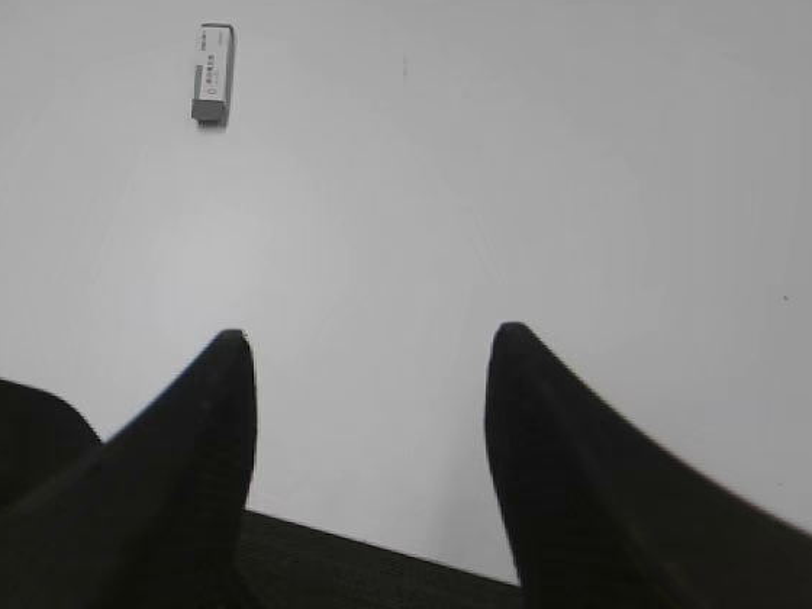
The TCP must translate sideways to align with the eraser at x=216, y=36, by 7.7 cm to the left.
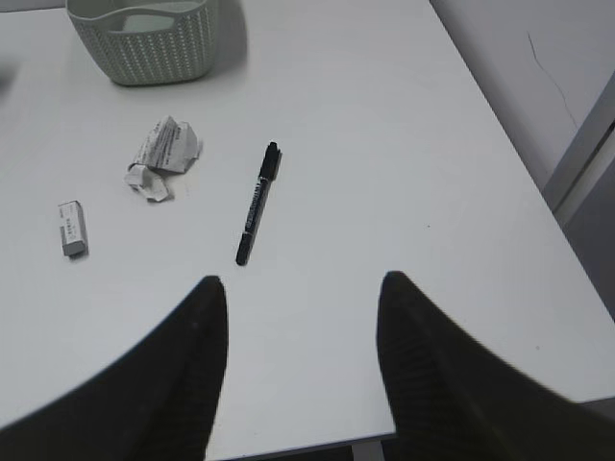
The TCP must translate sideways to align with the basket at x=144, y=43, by 15.1 cm to the left.
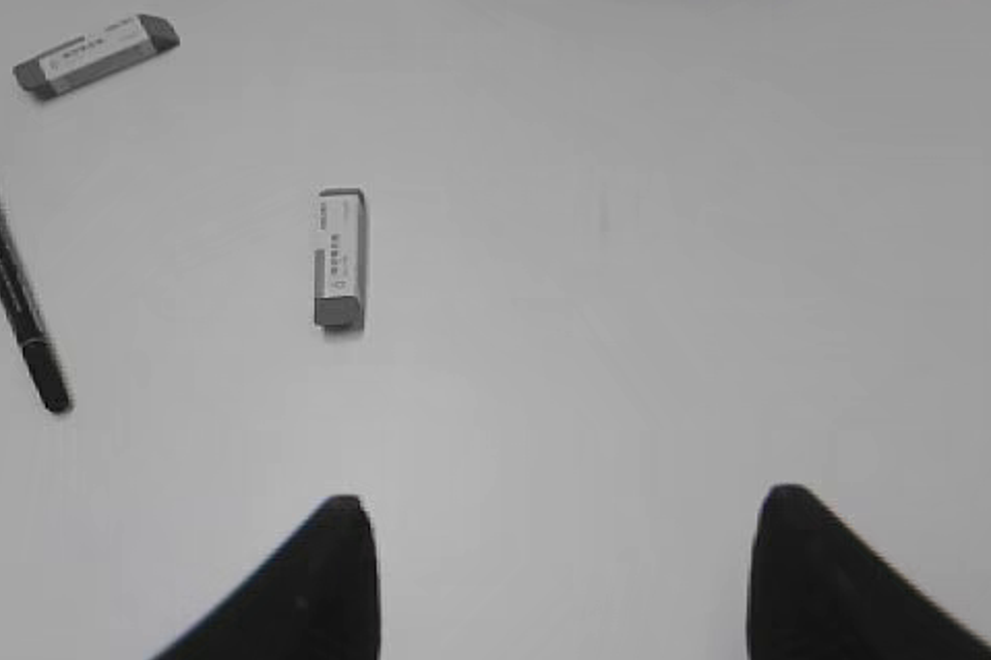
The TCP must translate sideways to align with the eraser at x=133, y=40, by 17.1 cm to the left.
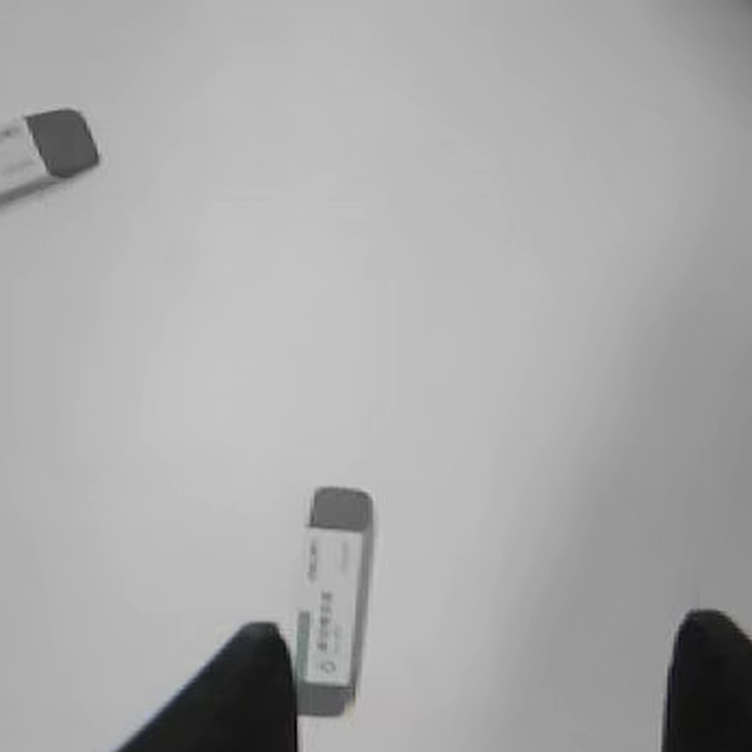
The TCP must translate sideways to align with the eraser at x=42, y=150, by 10.6 cm to the left.
